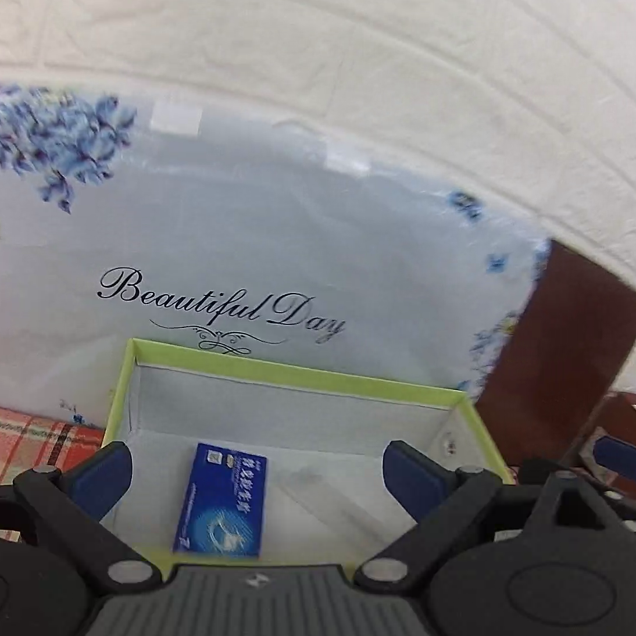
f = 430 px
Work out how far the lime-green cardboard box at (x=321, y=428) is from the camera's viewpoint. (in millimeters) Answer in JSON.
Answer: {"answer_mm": 353}
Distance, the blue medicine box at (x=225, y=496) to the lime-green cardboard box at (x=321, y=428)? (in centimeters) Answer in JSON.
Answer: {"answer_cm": 10.3}
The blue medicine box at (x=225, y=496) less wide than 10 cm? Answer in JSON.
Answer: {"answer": true}
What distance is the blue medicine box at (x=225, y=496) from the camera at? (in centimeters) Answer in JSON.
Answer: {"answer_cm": 29.5}
